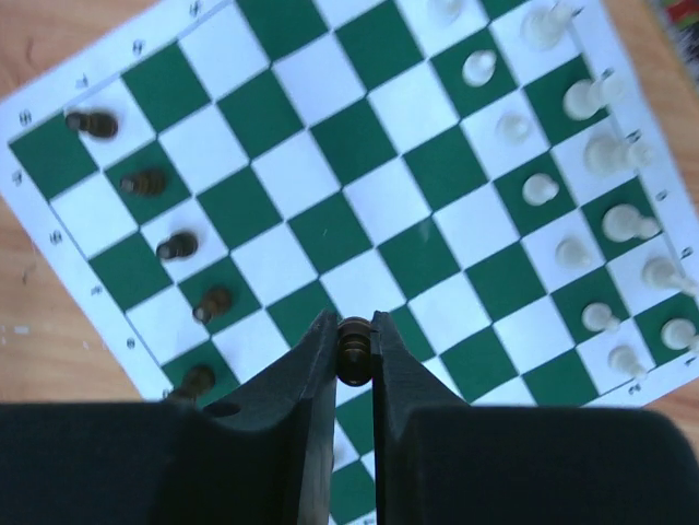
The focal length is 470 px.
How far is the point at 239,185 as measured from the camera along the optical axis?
26.6 centimetres

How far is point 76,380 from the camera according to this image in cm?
29.4

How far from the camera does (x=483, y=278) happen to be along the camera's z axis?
0.27 m

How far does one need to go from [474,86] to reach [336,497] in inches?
10.26

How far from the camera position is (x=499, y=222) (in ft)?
0.86

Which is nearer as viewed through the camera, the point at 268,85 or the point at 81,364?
the point at 268,85

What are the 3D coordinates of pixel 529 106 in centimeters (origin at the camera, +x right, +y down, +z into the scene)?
(9.8, -8.5, 24.9)

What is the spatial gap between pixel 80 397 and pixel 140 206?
127mm

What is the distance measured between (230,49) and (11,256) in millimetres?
175

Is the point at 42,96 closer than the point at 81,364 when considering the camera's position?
Yes

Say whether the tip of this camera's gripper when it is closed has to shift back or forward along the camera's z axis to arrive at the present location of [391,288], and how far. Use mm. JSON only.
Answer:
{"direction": "forward", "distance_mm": 123}

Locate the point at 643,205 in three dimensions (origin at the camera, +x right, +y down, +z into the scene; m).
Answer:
(0.167, -0.033, 0.256)

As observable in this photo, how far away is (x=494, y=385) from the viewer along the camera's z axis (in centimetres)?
28.0

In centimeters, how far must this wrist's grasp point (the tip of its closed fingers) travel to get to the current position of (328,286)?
12.6

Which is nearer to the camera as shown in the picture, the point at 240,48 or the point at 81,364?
the point at 240,48

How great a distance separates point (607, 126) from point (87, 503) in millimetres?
285

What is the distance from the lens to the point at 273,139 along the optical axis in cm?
26.0

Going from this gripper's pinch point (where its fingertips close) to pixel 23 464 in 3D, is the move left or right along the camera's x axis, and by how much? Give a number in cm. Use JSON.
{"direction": "left", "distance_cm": 2.4}

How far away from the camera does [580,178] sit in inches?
10.04

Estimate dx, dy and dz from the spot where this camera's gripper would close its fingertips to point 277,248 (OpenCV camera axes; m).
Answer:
(-0.043, -0.027, 0.122)

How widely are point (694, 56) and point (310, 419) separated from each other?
270 mm

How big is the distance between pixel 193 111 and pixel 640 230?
0.25 meters

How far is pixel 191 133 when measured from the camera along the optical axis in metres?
0.26

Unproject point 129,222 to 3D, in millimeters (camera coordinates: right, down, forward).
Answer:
(-124, -23, 273)

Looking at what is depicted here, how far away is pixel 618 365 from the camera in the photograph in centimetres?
27.0
